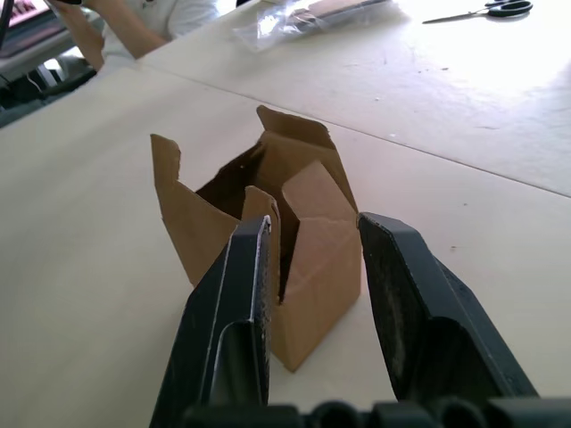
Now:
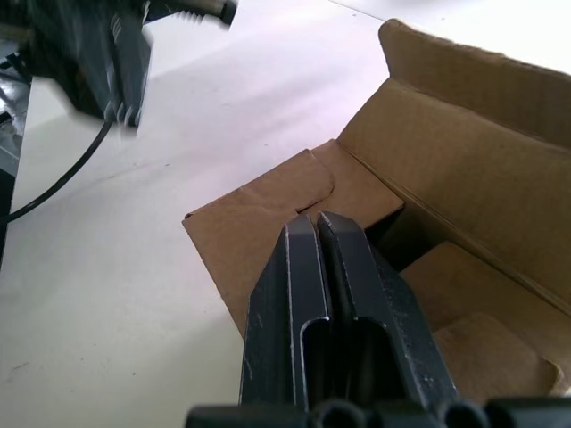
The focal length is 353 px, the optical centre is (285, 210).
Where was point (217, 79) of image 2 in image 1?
[107, 163]
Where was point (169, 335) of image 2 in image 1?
[112, 349]
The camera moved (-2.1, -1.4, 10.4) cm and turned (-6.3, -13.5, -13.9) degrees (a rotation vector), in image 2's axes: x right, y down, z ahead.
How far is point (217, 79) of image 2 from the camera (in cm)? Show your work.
Same point in image 1: (107, 163)
Lens distortion: small
Without the rotation = (107, 163) rotated by (6.3, 13.5, 13.9) degrees = (218, 99)
Shift in y = 99 - 79 = 20 px
Pixels from centre = 99 - 210 = -111 px
Depth = (focal length · move down - pixels from centre · move ahead) / shift = (353 · (-1.4) - (-111) · 10.4) / 20 = (-494.2 - (-1154.4)) / 20 = 660.2 / 20 = 33.0 cm
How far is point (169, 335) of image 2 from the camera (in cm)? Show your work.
Same point in image 1: (112, 349)
Lens distortion: small
Without the rotation = (112, 349) rotated by (6.3, 13.5, 13.9) degrees = (189, 266)
Shift in y = 266 - 335 = -69 px
Pixels from centre = 266 - 210 = 56 px
Depth = (focal length · move down - pixels from centre · move ahead) / shift = (353 · (-1.4) - 56 · 10.4) / (-69) = (-494.2 - 582.4) / (-69) = -1076.6 / (-69) = 15.6 cm
